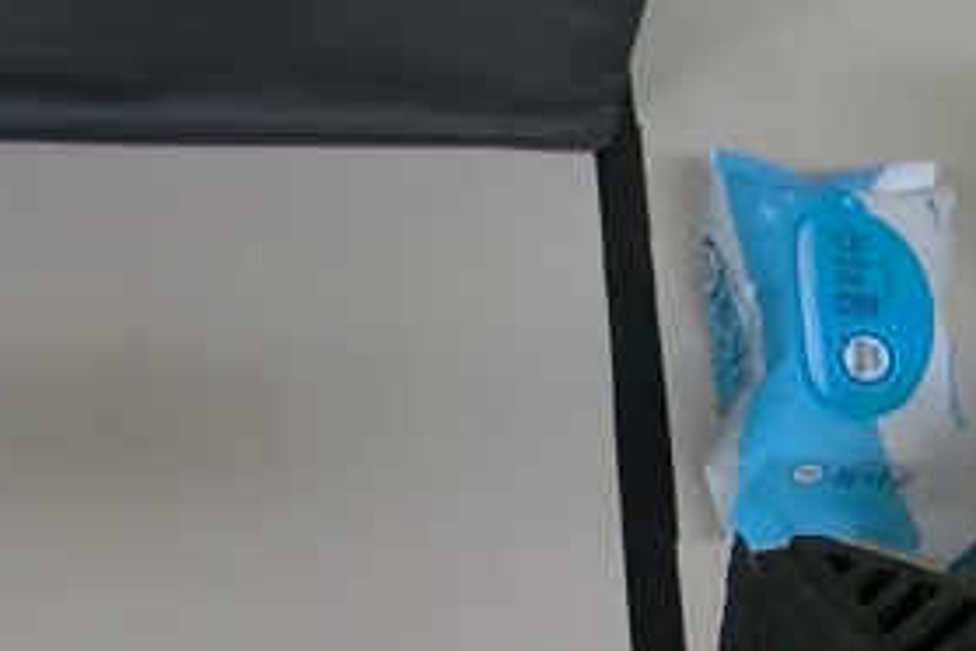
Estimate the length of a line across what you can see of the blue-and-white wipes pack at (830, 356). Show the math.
Real size ≈ 7.7 cm
Edge pixels: (717, 358), (954, 355)
Apparent size = √((954 - 717)² + (358 - 355)²) = 237 px
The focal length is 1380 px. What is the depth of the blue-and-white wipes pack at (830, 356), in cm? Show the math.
Distance from the camera = focal length · real size / apparent size = 1380 · 7.7 / 237 = 44.8 cm
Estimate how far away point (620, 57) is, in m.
0.506
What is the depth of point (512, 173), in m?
0.538
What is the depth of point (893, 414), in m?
0.434
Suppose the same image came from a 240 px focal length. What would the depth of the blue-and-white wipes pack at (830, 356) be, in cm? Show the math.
Distance from the camera = focal length · real size / apparent size = 240 · 7.7 / 237 = 7.8 cm
